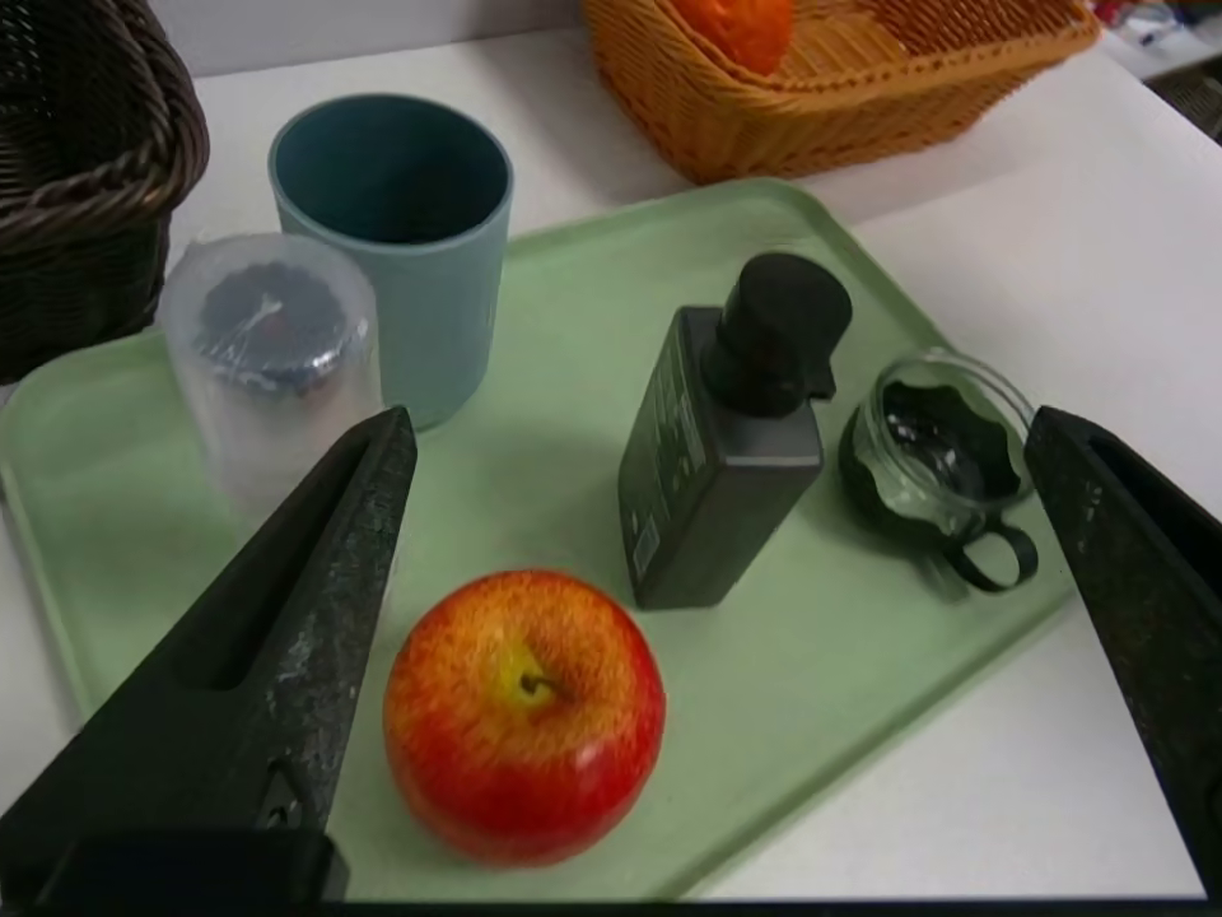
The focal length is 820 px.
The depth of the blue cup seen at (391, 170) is 0.284 meters.
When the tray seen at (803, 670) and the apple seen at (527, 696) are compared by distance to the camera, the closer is the apple.
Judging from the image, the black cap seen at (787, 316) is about 0.045 meters long.
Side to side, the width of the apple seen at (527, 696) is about 0.074 meters.
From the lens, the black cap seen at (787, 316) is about 0.214 meters away.
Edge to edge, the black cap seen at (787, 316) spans 0.031 meters.
